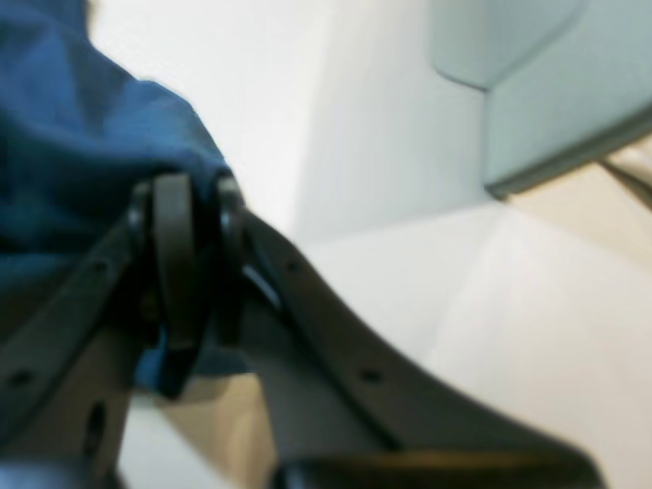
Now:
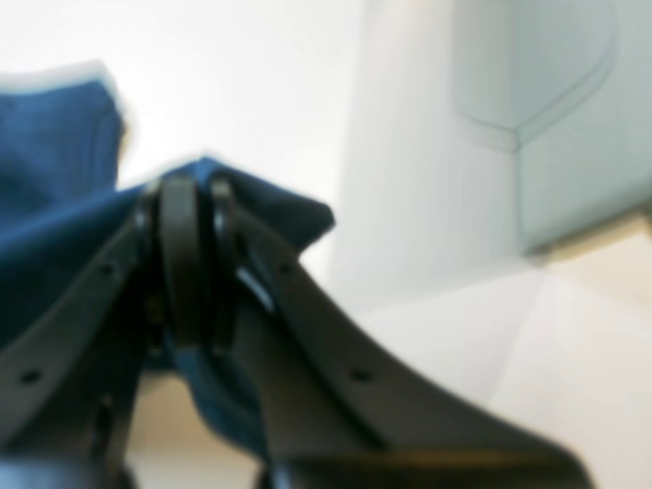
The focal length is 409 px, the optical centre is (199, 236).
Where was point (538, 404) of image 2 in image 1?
[491, 346]
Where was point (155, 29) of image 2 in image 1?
out of view
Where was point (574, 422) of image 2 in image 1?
[524, 363]
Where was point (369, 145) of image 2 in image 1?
[341, 93]
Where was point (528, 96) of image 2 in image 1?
[499, 49]
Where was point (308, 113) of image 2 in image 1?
[279, 58]
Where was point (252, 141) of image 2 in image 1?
[221, 83]
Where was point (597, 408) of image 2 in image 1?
[546, 351]
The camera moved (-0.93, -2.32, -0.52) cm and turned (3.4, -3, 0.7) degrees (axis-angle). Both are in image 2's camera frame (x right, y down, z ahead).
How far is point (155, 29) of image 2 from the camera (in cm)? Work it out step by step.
Same point in image 1: out of view, so can't triangulate
Depth by eye ≈ 34.8 cm
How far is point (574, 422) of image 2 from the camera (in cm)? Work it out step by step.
Same point in image 1: (524, 363)
Lens distortion: too large to triangulate
Depth by eye ≈ 27.6 cm
